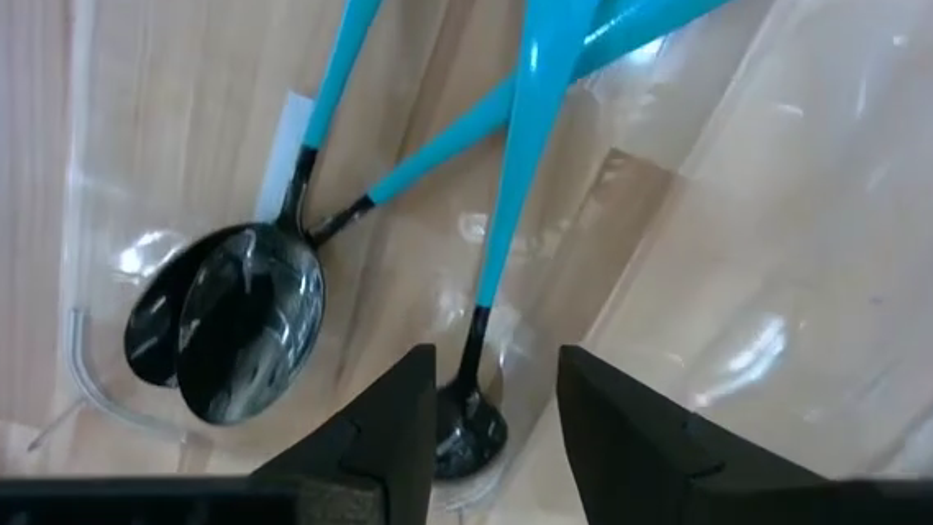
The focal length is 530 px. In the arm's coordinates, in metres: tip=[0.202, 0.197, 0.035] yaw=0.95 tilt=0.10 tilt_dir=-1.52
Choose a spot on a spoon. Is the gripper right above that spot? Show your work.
Spoon: at (556, 36)
Where the gripper would land: (499, 300)
Offset right in the image: about 0.010 m
Offset up in the image: about 0.063 m
Image right, in the arm's axes = (cos(yaw), sin(yaw)) = (cos(0.95), sin(0.95)) = (0.582, 0.813)
Image up, in the arm's axes = (-sin(yaw), cos(yaw)) = (-0.813, 0.582)
Move = offset right * image right + offset up * image up = 0.010 * (0.582, 0.813) + 0.063 * (-0.813, 0.582) = (-0.045, 0.045) m
Target = tip + move = (0.202, 0.197) + (-0.045, 0.045) = (0.157, 0.242) m
Length of the move = sqrt((-0.045)^2 + 0.045^2) = 0.064 m
Lined up (within 0.02 m)? 0.064 >= 0.02, so no
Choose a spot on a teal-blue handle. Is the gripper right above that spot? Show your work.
Teal-blue handle: at (353, 38)
Where the gripper would land: (499, 300)
Offset right in the image: about -0.035 m
Offset up in the image: about 0.063 m
Image right, in the arm's axes = (cos(yaw), sin(yaw)) = (cos(0.95), sin(0.95)) = (0.582, 0.813)
Image up, in the arm's axes = (-sin(yaw), cos(yaw)) = (-0.813, 0.582)
Move = offset right * image right + offset up * image up = -0.035 * (0.582, 0.813) + 0.063 * (-0.813, 0.582) = (-0.072, 0.008) m
Target = tip + move = (0.202, 0.197) + (-0.072, 0.008) = (0.130, 0.205) m
Length of the move = sqrt((-0.072)^2 + 0.008^2) = 0.072 m
Lined up (within 0.02 m)? 0.072 >= 0.02, so no
